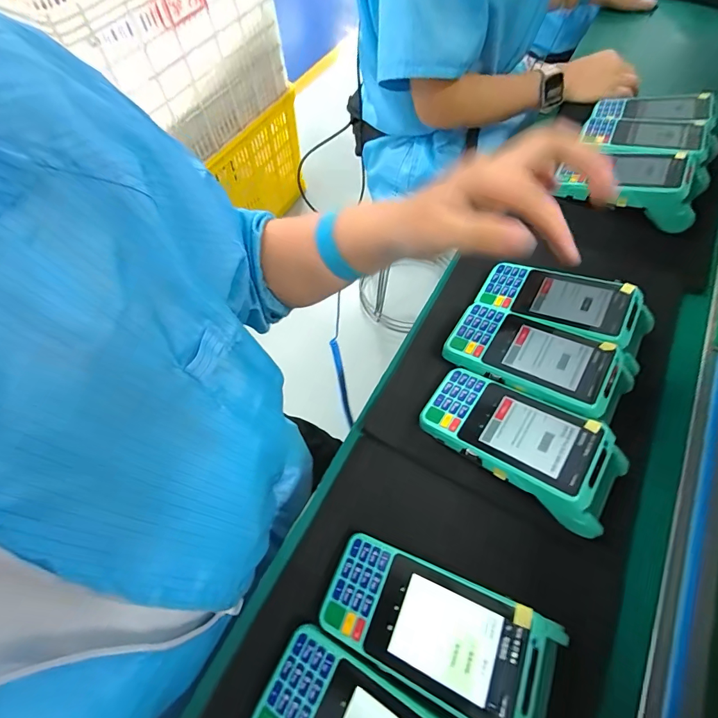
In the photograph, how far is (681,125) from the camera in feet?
1.68

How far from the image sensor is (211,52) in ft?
3.38

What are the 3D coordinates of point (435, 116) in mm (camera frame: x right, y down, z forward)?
(127, -402, 627)

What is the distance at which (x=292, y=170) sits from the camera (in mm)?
1549

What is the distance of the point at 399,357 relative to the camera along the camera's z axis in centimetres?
41.0

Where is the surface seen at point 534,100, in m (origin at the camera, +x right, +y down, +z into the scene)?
(0.273, -0.400, 0.587)

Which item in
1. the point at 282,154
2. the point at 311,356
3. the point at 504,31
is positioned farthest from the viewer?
the point at 282,154

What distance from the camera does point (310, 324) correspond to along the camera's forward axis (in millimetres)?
1144

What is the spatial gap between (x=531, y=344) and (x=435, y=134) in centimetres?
48.6

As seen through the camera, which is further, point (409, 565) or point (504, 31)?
point (504, 31)

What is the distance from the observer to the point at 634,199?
1.563 ft

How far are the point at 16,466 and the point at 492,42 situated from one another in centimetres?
75.5

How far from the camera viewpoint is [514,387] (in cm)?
35.4

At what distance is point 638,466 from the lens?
1.369 ft

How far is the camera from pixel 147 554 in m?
0.17

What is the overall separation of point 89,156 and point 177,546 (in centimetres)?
18.4

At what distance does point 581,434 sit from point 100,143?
36.8 cm

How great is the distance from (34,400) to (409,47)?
2.007ft

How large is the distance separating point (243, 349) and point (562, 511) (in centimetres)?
27.9

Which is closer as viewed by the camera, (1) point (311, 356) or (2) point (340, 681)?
(2) point (340, 681)

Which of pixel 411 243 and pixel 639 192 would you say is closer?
pixel 411 243

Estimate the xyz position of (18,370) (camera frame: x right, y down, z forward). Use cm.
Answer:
(-12.8, 0.4, 14.3)

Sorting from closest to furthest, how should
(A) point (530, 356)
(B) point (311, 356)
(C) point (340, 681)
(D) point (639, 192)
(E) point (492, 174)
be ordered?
(E) point (492, 174)
(C) point (340, 681)
(A) point (530, 356)
(D) point (639, 192)
(B) point (311, 356)
